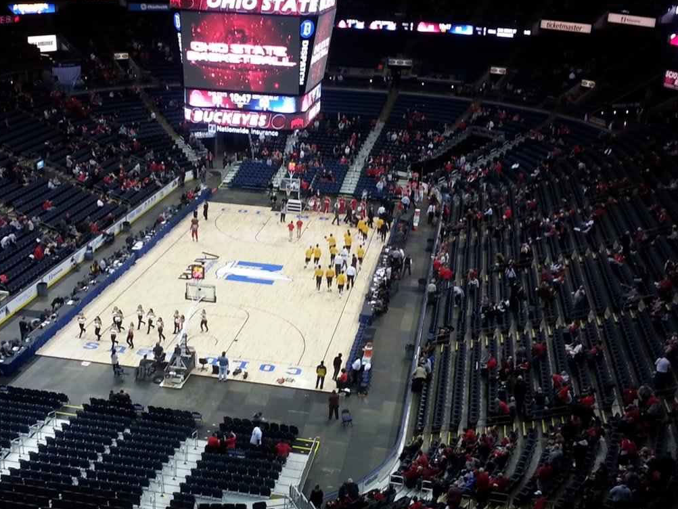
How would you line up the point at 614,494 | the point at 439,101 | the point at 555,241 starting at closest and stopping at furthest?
the point at 614,494
the point at 555,241
the point at 439,101

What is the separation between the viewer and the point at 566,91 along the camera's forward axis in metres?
50.8

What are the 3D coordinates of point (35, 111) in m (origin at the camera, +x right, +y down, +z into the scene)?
(-16.34, -7.71, 45.20)

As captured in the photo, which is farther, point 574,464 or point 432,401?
point 432,401

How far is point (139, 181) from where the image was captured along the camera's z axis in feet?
142

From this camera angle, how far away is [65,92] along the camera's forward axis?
4998cm

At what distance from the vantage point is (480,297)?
96.1 ft

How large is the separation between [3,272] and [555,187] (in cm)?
2361

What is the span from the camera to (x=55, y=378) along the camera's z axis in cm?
2495

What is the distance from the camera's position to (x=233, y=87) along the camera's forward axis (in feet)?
96.5

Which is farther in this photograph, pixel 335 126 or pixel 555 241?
pixel 335 126

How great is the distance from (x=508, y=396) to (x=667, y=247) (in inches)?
359

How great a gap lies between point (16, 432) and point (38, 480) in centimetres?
291

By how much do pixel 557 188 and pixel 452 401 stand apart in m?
18.3

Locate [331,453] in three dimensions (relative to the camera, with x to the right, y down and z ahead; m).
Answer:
(-0.18, 5.04, 21.19)

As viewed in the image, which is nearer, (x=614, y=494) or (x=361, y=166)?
(x=614, y=494)

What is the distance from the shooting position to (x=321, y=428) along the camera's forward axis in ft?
74.0

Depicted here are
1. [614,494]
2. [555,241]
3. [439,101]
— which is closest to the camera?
[614,494]

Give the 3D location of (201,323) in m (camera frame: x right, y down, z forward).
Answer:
(-4.71, 2.38, 28.78)

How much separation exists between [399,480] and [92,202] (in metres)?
25.3

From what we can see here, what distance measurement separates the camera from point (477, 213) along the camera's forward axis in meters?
37.8

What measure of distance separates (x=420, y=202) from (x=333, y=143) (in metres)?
9.08

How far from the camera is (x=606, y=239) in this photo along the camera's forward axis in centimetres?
3074
